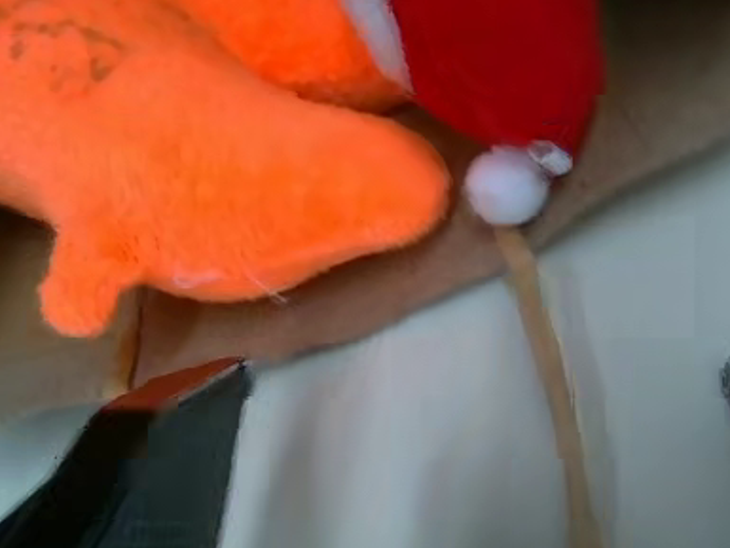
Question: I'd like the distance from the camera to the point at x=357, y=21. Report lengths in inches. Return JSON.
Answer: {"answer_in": 4.6}

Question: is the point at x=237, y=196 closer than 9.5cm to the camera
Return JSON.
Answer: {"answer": false}

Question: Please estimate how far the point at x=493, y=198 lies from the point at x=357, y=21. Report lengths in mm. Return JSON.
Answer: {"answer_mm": 34}

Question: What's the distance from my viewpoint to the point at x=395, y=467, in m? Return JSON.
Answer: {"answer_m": 0.127}

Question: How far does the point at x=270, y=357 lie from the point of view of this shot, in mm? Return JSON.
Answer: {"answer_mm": 141}

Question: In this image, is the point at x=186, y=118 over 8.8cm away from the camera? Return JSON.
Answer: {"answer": true}

